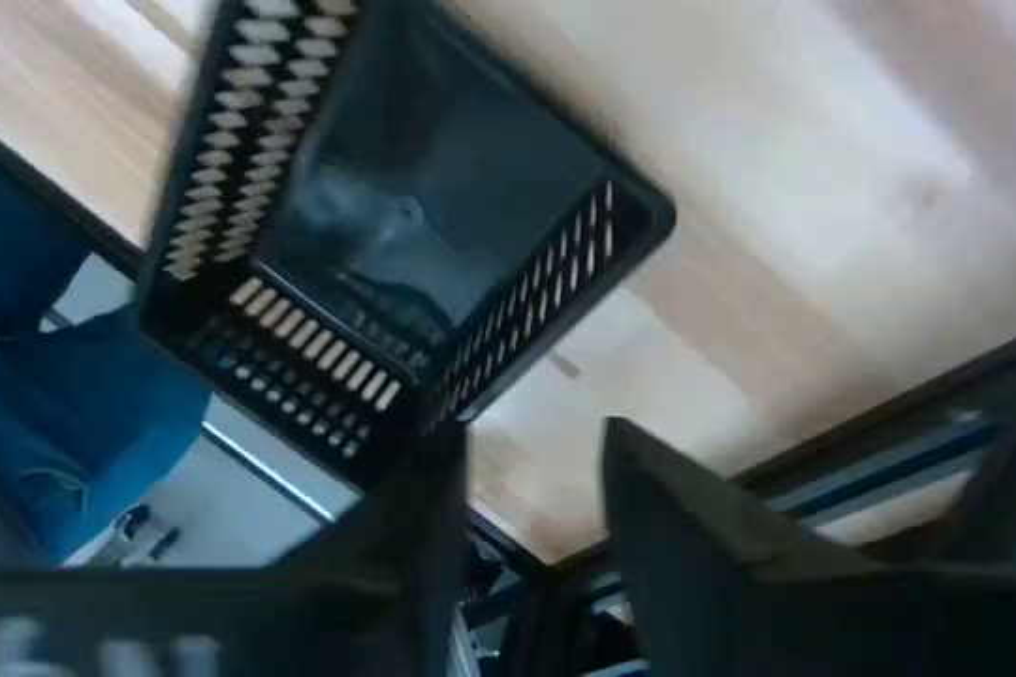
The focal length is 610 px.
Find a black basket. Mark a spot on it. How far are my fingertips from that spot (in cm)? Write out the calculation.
Where the fingertips would meet: pixel (536, 449), depth ≈ 10.9 cm
Black basket: pixel (405, 222), depth ≈ 21.6 cm
Forward = object depth − fingertip depth = 21.6 − 10.9 = 10.7 cm
Right of the fingertips ≈ -3.6 cm
Down from the fingertips ≈ -6.2 cm
Straight-line distance = √(forward² + right² + down²) = √(10.7² + (-3.6)² + (-6.2)²) = 12.9 cm
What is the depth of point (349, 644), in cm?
4.5
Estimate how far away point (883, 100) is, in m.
0.152
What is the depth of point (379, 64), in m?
0.186
